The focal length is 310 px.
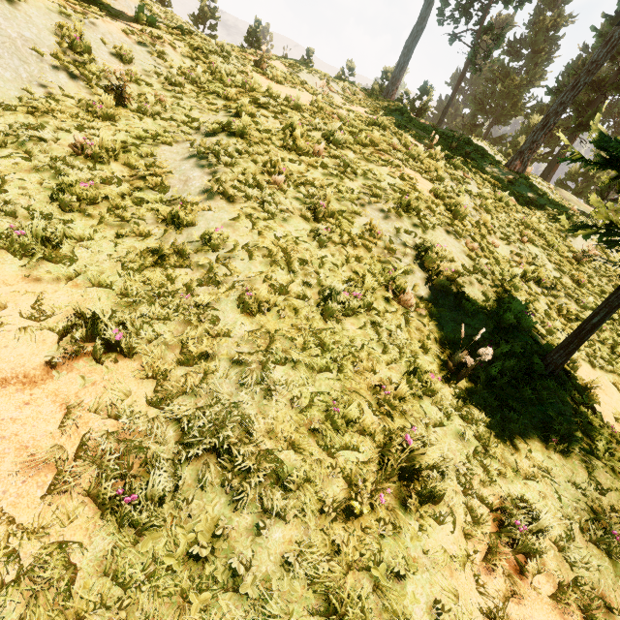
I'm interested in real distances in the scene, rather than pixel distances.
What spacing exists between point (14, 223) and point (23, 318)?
158cm

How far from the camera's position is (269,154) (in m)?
6.12

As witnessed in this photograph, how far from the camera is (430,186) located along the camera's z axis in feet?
28.4

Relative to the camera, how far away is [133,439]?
2717 millimetres

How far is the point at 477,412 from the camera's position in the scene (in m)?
4.01

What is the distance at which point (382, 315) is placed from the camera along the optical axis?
476 cm

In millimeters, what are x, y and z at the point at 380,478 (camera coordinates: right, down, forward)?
(658, 1576, 2906)

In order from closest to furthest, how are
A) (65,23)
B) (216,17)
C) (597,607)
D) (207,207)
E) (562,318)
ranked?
(597,607) < (207,207) < (65,23) < (562,318) < (216,17)

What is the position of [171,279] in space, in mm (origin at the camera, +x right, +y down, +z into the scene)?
(-1773, -392, 3980)

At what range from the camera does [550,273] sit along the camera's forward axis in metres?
9.69

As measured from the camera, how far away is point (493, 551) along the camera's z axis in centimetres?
281

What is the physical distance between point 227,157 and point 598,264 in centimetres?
1350

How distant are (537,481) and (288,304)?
3.58 metres

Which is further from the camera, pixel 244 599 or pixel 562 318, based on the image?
pixel 562 318

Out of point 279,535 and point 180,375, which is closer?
point 279,535

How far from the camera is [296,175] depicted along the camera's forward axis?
253 inches

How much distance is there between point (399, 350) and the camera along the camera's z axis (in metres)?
4.37

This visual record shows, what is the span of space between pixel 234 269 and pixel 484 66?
83927 millimetres

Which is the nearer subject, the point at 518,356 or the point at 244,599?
the point at 244,599

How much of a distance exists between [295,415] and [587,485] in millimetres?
3626

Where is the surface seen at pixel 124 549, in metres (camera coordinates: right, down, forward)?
(-1.33, 1.71, 2.21)

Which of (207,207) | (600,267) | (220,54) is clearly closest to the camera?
(207,207)

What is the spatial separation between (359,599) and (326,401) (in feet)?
5.12
